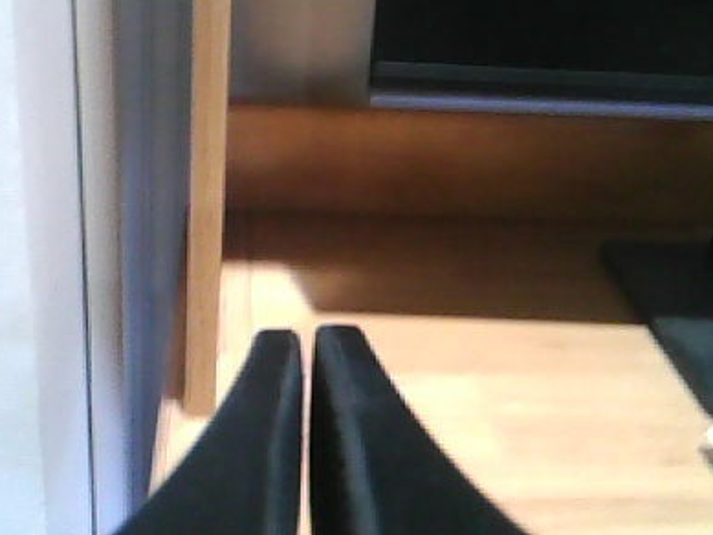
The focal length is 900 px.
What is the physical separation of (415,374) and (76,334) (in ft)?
0.595

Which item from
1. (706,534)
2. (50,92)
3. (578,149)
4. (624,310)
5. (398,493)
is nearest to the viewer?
(398,493)

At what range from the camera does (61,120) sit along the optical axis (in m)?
0.379

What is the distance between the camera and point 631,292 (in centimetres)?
58.3

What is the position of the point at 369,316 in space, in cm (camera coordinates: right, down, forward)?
(0.7, 2.9, 54.5)

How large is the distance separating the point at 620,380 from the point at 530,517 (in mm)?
127

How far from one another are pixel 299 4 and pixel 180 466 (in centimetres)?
55.9

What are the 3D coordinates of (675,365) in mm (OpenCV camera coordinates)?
(176, 53, 527)

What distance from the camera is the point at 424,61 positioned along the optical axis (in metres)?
0.422

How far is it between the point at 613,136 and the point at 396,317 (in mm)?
220

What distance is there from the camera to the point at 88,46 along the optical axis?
0.377m

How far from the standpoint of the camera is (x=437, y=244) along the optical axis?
0.626 meters

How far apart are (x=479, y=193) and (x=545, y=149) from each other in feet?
0.181

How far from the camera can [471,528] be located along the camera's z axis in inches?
3.01

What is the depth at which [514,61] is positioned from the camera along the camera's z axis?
426mm

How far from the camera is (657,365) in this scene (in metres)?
0.526

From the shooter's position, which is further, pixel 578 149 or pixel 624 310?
pixel 578 149

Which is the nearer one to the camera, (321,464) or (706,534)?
(321,464)

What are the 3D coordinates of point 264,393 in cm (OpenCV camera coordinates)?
(-1.0, 1.3, 9.8)

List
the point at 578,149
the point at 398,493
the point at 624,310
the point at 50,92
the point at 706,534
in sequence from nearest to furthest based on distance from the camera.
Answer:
the point at 398,493 < the point at 50,92 < the point at 706,534 < the point at 624,310 < the point at 578,149

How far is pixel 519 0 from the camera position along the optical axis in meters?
0.413

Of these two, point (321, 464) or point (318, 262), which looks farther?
point (318, 262)

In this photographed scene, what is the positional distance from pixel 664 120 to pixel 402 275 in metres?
0.221
